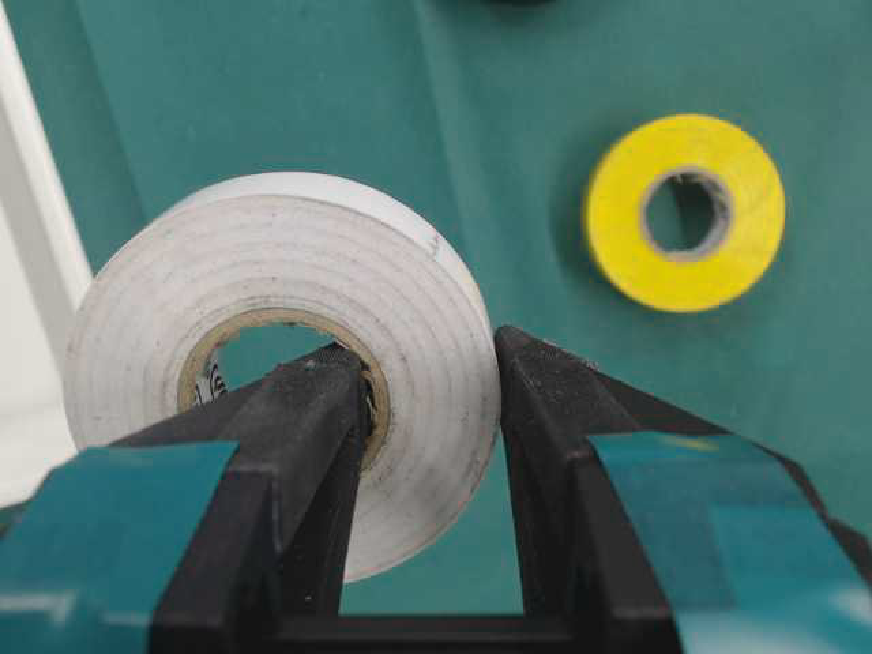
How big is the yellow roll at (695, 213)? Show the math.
Physical size ≈ 7.6 cm
Opposite edges: (583, 213), (784, 213)
Apparent size = 784 - 583 = 201 px
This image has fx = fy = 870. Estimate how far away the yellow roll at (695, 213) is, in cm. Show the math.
Distance from the camera = focal length * physical size / apparent size = 870 * 7.6 / 201 = 32.9 cm
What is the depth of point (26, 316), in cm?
35.6
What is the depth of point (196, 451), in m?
0.09
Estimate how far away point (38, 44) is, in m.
0.34
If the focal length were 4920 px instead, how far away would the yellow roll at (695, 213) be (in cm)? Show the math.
Distance from the camera = focal length * physical size / apparent size = 4920 * 7.6 / 201 = 186.0 cm
